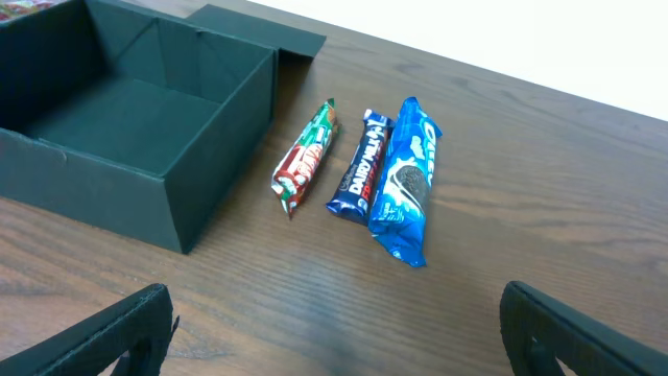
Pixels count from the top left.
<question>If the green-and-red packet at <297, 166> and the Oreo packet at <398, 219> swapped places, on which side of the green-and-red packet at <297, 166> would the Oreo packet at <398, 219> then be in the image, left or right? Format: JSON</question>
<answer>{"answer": "left"}</answer>
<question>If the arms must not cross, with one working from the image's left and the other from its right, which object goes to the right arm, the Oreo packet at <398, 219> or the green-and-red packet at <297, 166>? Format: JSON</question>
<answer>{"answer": "the Oreo packet"}</answer>
